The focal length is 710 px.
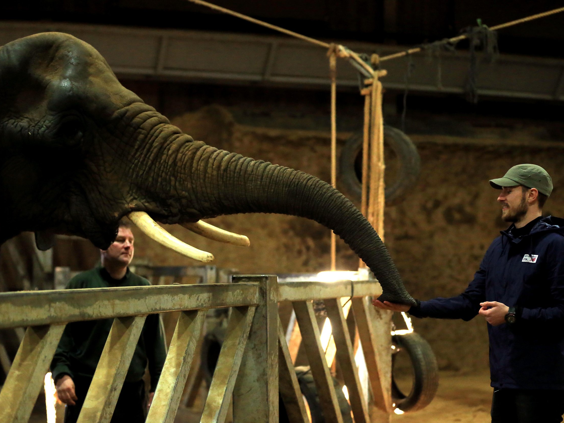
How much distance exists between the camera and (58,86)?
99.3 inches

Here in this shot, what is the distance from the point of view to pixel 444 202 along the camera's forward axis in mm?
8695

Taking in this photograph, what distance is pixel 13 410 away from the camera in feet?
4.71

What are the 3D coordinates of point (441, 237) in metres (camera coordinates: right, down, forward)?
(1.96, 0.32, 8.71)

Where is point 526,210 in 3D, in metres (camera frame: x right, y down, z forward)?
(0.90, 0.00, 2.61)

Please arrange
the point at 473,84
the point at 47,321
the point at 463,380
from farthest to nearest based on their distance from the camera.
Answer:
the point at 463,380 > the point at 473,84 > the point at 47,321

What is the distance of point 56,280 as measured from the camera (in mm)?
6520

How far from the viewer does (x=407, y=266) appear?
338 inches

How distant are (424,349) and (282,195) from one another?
7.24 feet

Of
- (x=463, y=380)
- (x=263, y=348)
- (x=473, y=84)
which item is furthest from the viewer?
(x=463, y=380)

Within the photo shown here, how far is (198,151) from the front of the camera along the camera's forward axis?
266cm

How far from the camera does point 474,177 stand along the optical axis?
870cm

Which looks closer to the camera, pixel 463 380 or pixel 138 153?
pixel 138 153

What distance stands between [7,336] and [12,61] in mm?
5333

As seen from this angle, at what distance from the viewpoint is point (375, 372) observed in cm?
369

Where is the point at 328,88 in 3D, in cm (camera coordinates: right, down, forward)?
(54, -141, 812)

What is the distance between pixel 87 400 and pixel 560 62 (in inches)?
309

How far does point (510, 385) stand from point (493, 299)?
0.32m

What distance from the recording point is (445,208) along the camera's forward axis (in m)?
8.70

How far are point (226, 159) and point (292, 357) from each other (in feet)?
7.91

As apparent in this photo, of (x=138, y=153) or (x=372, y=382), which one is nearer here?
(x=138, y=153)

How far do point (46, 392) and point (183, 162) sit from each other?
187 centimetres

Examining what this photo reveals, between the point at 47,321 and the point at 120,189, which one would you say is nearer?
the point at 47,321
